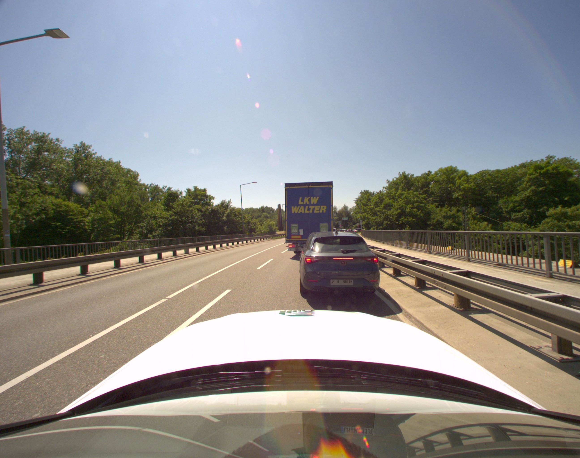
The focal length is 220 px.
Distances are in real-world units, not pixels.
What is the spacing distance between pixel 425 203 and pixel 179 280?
179 feet

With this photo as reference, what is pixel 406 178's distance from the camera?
199 feet

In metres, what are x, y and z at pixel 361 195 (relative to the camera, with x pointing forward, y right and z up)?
(59.13, 18.41, 8.64)

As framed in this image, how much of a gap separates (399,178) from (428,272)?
65330mm

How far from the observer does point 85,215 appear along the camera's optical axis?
36.4 m

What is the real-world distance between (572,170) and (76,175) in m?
119

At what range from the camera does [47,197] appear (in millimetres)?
29636

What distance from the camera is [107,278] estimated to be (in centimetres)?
728

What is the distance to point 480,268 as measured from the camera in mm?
6035

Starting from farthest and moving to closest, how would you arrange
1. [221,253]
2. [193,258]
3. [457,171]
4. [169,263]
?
[457,171]
[221,253]
[193,258]
[169,263]

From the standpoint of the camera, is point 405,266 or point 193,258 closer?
point 405,266

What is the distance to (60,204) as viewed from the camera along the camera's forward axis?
33.8 m

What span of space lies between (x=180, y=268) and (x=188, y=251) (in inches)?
230

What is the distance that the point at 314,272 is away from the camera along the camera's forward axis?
13.9ft

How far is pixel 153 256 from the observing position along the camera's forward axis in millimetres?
13197

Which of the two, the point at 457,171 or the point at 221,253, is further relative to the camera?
the point at 457,171

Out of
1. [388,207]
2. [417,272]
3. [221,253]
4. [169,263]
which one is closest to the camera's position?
[417,272]

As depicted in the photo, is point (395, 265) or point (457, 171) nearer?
point (395, 265)

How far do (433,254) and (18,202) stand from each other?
150 ft

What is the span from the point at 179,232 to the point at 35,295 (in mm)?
30351

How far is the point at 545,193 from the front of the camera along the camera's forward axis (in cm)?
4469

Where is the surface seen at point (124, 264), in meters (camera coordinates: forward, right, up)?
(9.84, -7.70, -1.64)

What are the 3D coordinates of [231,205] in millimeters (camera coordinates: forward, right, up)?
(36845, -10685, 3700)
